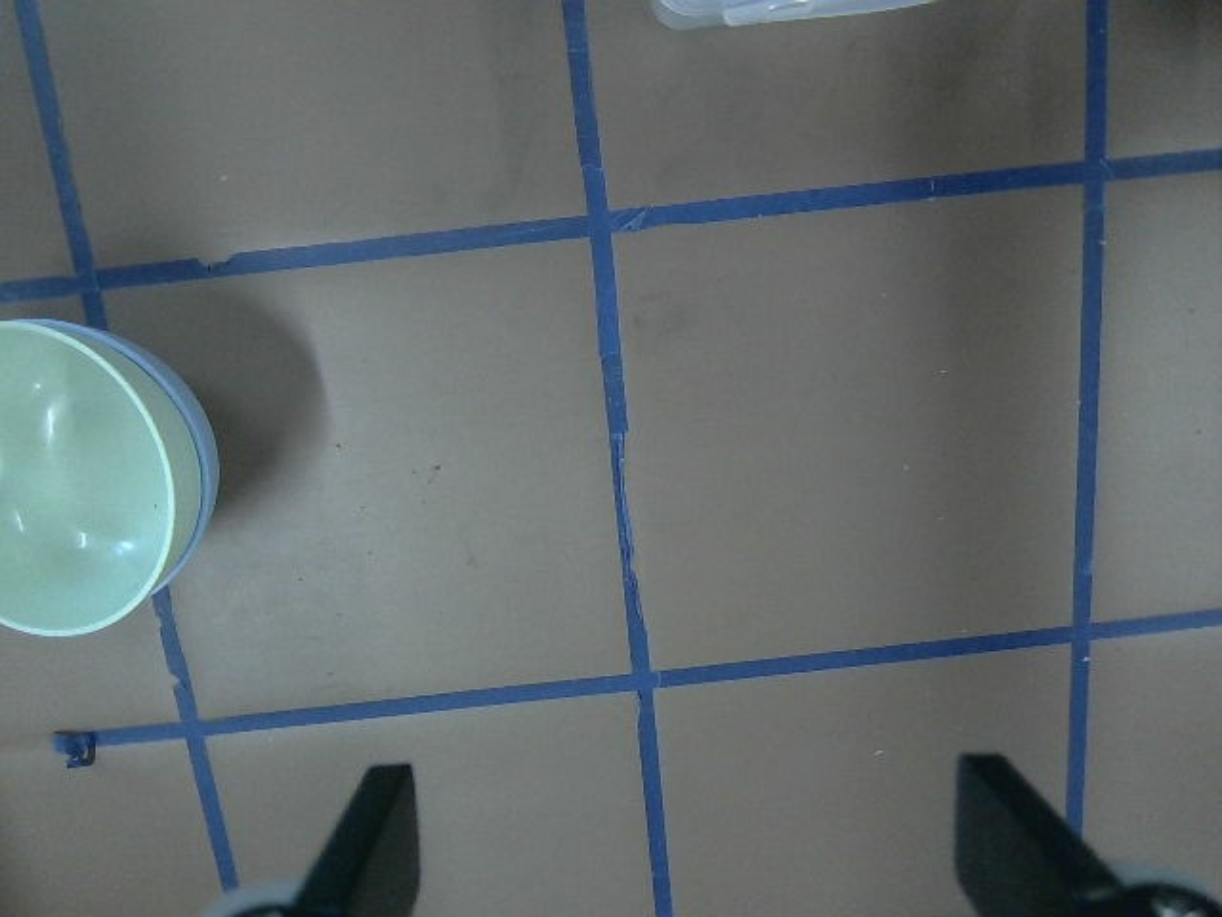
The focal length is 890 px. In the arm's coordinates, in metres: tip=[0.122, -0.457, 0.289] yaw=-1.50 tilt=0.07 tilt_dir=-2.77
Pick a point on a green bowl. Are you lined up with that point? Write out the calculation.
Green bowl: pixel (100, 459)
Where the gripper would land: (627, 470)
Gap right in the image ≈ -0.256 m
Gap up in the image ≈ 0.016 m
Image right, in the arm's axes = (cos(yaw), sin(yaw)) = (cos(-1.50), sin(-1.50)) = (0.071, -0.997)
Image up, in the arm's axes = (-sin(yaw), cos(yaw)) = (0.997, 0.071)
Move = gap right · image right + gap up · image up = -0.256 · (0.071, -0.997) + 0.016 · (0.997, 0.071) = (-0.002, 0.256) m
Target = tip + move = (0.122, -0.457) + (-0.002, 0.256) = (0.120, -0.201) m
Length of the move = √((-0.002)² + 0.256²) = 0.256 m
Lined up (within 0.02 m)? 0.256 ≥ 0.02, so no
